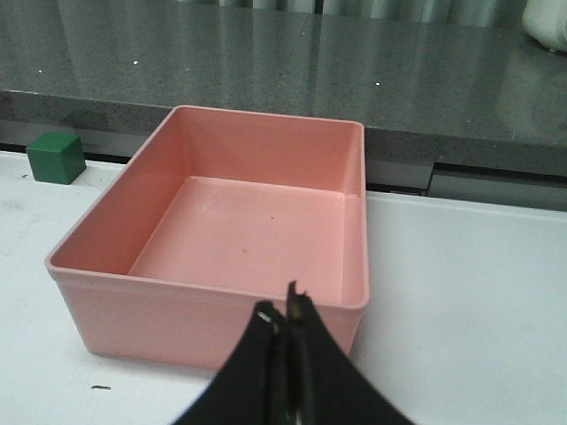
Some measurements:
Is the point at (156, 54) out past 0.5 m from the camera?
yes

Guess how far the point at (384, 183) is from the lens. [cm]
65.0 cm

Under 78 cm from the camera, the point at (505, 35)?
no

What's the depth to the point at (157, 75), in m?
0.706 m

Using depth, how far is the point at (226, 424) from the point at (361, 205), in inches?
14.6 in

